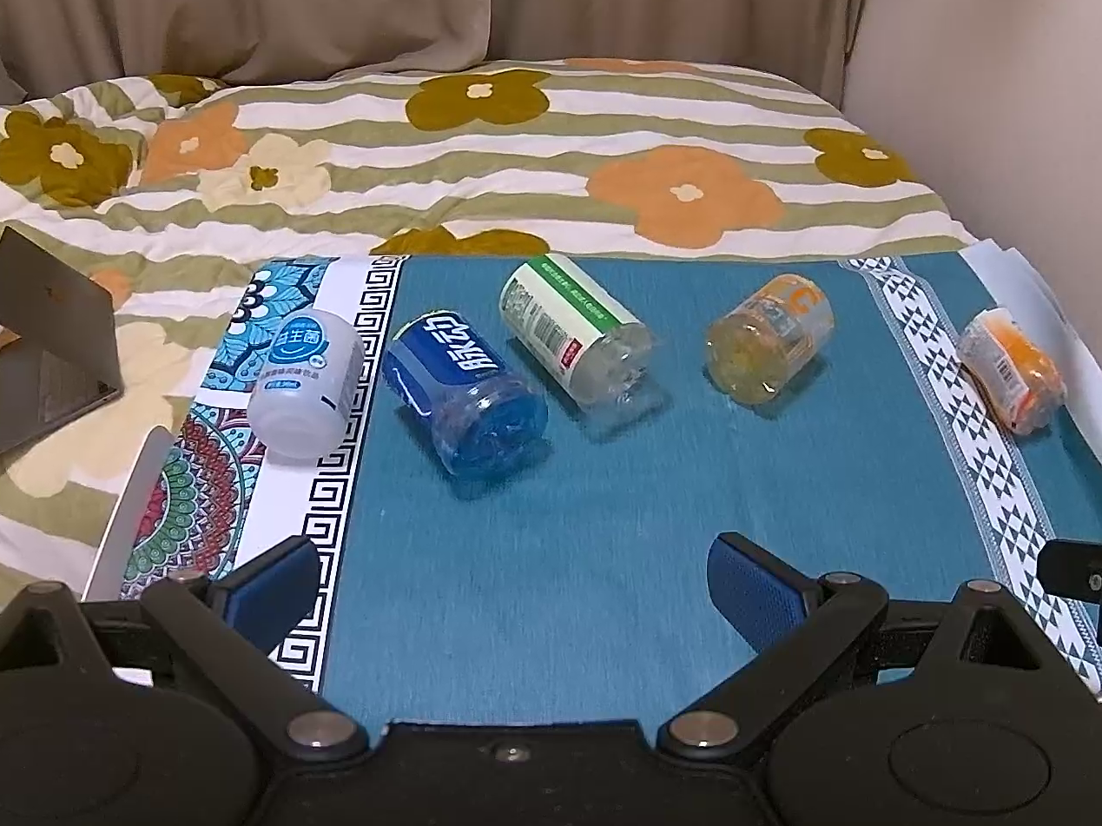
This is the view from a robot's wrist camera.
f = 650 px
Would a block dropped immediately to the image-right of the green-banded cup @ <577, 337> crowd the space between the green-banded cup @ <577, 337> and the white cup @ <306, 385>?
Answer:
no
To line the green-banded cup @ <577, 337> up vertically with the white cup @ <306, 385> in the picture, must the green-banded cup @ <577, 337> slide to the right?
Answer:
no
